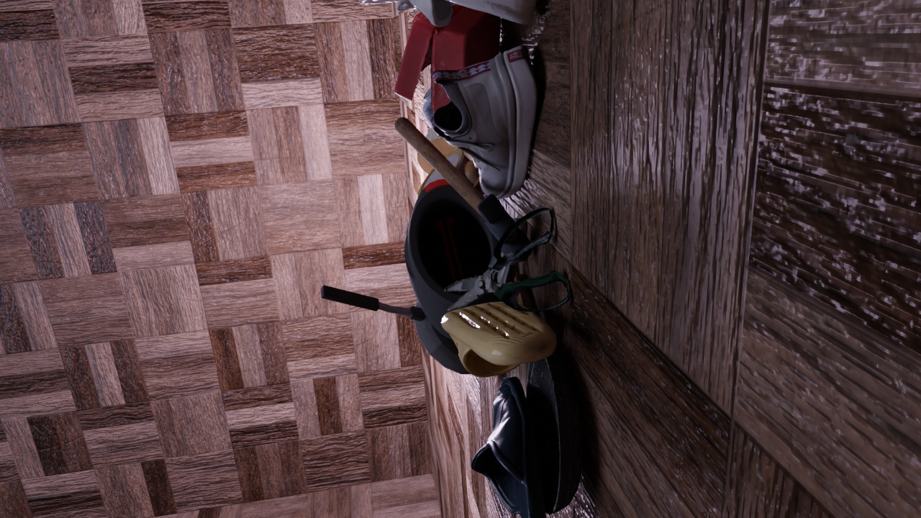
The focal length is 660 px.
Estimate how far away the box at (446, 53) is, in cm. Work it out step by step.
Edge pixels: (462, 6), (433, 111)
Physical size across the view ≈ 15.2 cm
Size in pixels = √((462 - 433)² + (111 - 6)²) = 109 px
Depth = focal length · physical size / size in pixels = 660 · 15.2 / 109 = 92.0 cm
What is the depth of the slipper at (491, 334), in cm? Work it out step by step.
Edge pixels: (449, 336), (556, 336)
Physical size across the view ≈ 13.2 cm
Size in pixels = 556 - 449 = 107 px
Depth = focal length · physical size / size in pixels = 660 · 13.2 / 107 = 81.4 cm
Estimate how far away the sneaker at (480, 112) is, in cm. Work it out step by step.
Edge pixels: (500, 52), (499, 198)
Physical size across the view ≈ 19.5 cm
Size in pixels = √((500 - 499)² + (198 - 52)²) = 146 px
Depth = focal length · physical size / size in pixels = 660 · 19.5 / 146 = 88.2 cm
